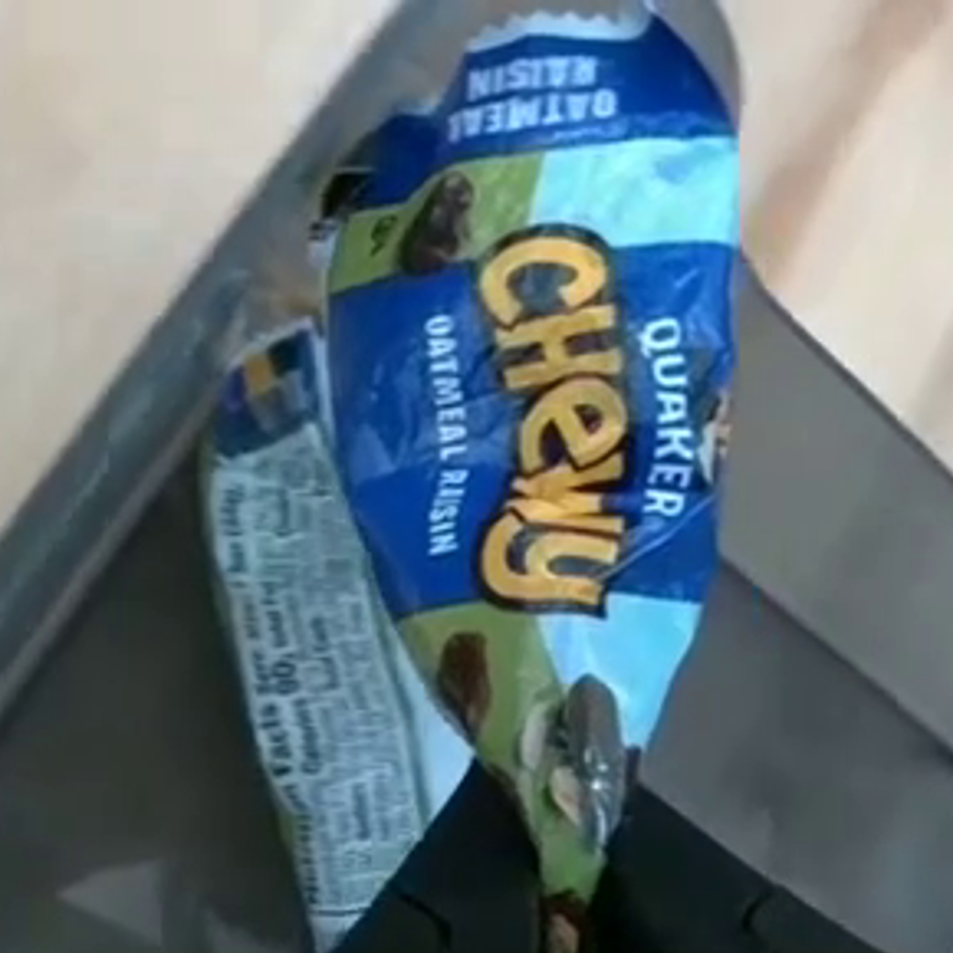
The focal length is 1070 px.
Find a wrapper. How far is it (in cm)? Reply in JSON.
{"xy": [537, 241], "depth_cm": 8.7}
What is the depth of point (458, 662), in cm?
8.7
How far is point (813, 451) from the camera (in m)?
0.200
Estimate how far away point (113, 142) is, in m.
0.155
